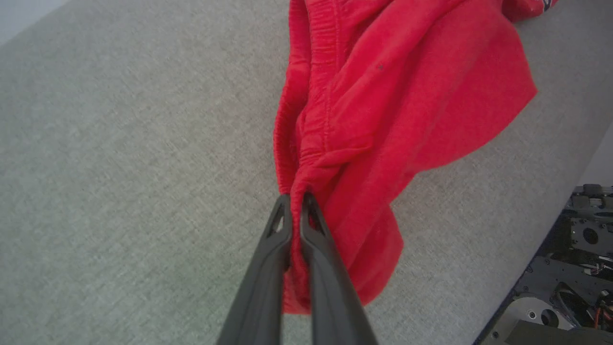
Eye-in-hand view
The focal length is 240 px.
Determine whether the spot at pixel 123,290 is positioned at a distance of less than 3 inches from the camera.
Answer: No.
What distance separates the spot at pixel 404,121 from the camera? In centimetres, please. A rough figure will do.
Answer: Around 11 centimetres.
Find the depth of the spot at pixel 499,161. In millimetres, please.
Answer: Around 161 millimetres.
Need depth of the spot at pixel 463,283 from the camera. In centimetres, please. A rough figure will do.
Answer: Around 14 centimetres.
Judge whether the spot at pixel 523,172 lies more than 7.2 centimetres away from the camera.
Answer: Yes.
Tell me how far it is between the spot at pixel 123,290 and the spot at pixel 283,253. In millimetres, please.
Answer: Around 119 millimetres.
